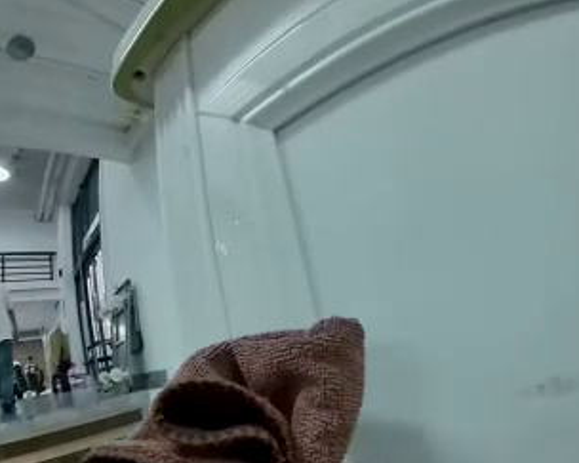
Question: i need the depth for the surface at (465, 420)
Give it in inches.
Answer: I'd say 2.9 inches.

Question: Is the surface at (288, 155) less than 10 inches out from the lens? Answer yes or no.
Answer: Yes

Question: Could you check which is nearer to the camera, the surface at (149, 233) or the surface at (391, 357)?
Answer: The surface at (391, 357), it seems.

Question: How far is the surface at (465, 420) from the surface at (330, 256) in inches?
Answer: The distance is about 3.2 inches.

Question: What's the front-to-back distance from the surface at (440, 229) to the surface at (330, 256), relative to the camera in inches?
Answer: Estimated 1.0 inches.

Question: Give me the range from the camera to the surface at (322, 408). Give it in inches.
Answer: 2.9 inches.

